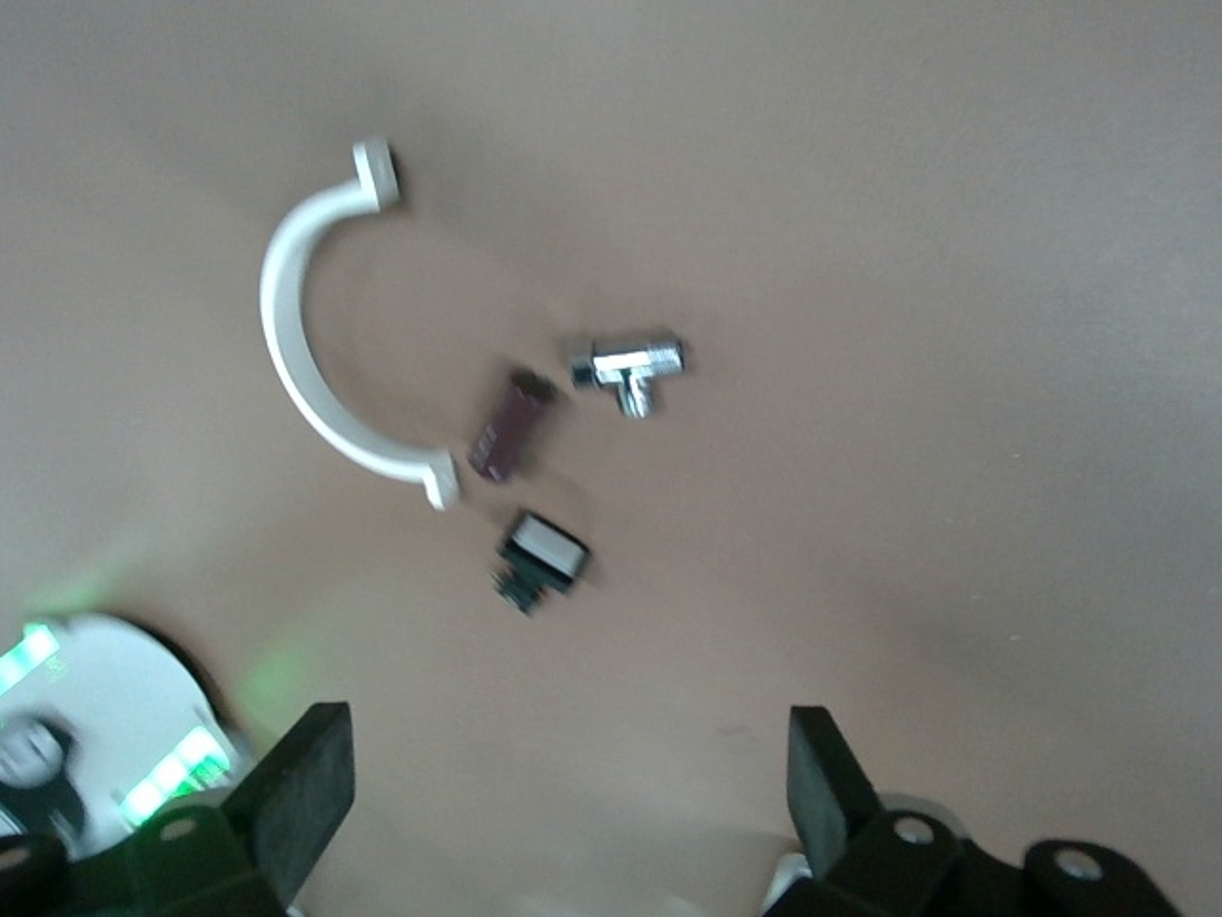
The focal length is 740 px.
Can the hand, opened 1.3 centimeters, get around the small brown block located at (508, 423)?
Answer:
no
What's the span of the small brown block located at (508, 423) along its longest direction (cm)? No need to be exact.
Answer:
~7 centimeters
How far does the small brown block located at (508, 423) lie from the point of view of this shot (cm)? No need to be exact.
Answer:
~40 centimeters
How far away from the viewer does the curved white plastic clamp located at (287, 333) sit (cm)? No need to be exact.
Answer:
~43 centimeters
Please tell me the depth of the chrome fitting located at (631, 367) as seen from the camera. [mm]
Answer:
~381 millimeters
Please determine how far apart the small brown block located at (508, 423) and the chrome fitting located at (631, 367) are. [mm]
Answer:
~75 millimeters
